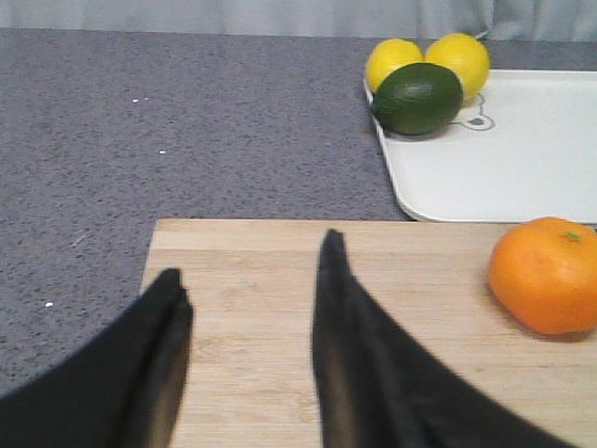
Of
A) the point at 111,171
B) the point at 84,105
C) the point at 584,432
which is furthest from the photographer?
the point at 84,105

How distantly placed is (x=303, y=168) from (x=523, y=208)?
18.3 cm

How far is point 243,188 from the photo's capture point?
1.651ft

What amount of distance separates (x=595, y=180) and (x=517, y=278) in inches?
8.77

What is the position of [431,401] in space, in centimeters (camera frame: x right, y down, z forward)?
(1.6, 2.2, 7.9)

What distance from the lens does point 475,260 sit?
43.3 cm

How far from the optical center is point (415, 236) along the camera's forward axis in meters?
0.45

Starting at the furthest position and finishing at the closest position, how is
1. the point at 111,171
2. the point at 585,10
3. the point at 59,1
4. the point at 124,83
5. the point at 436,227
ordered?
1. the point at 585,10
2. the point at 59,1
3. the point at 124,83
4. the point at 111,171
5. the point at 436,227

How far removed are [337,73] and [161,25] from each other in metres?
0.23

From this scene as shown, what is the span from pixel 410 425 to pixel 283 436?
0.26m

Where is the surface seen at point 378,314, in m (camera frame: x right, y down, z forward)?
(0.013, 0.015, 0.102)

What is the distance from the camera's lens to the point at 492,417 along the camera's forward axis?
0.251 feet

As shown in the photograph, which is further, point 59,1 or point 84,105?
point 59,1

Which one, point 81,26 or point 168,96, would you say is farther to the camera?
point 81,26

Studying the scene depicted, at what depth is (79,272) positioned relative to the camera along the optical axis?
0.42 m

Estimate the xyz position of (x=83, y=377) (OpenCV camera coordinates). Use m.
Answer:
(-0.027, 0.019, 0.077)

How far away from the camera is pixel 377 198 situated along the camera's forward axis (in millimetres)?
504

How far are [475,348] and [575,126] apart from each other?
0.34 meters

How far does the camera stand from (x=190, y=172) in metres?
0.52

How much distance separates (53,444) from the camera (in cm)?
6.3

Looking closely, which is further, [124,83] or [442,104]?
[124,83]

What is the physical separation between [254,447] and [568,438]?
0.534 ft

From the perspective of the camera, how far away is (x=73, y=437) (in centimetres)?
6.5
